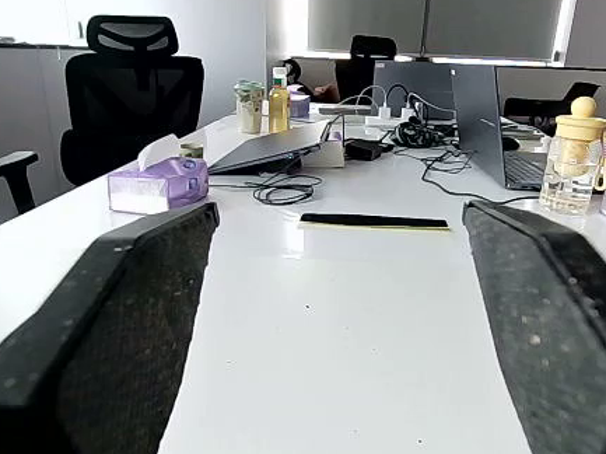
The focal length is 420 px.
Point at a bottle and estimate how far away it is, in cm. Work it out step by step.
Pixel: (577, 157)
Edges: (568, 213), (591, 98)
Span in the image = sqrt((591 - 568)^2 + (213 - 98)^2) = 117 px
Actual span ≈ 18.1 cm
Distance = focal length * actual span / span in the image = 420 * 18.1 / 117 = 65.0 cm
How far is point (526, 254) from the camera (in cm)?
7.1
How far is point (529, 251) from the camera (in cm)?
7.0
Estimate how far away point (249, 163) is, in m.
0.795
